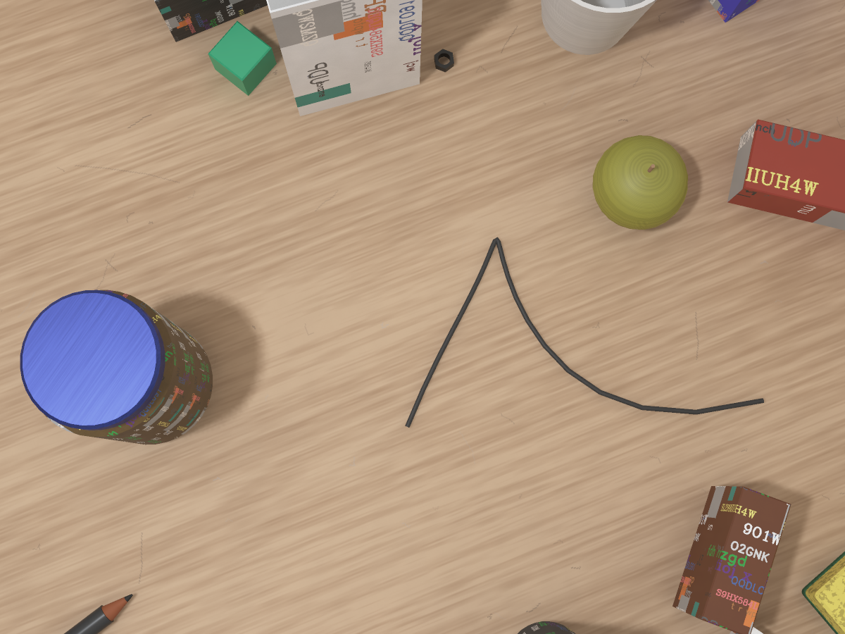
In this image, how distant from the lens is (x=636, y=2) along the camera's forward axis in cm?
74.4

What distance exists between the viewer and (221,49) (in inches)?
28.79

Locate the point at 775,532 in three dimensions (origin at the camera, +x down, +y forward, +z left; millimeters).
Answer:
(128, 649, -210)

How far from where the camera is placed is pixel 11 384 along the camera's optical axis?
726 mm

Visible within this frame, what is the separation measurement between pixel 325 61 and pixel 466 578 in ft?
1.12

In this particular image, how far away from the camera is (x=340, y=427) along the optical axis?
725 mm

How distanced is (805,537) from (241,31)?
1.652 feet

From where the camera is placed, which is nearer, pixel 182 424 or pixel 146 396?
pixel 146 396

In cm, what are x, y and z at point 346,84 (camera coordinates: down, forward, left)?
(-15.4, 72.2, 5.0)

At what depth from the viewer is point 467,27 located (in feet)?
2.52

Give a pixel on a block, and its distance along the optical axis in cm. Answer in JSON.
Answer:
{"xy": [242, 58], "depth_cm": 73.1}

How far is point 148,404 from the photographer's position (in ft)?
1.95

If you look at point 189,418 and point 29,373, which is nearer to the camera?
point 29,373

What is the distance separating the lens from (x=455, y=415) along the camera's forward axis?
28.63 inches

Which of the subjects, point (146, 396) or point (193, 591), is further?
point (193, 591)

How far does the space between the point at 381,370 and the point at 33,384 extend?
0.769 feet

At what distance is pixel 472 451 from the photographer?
2.374ft
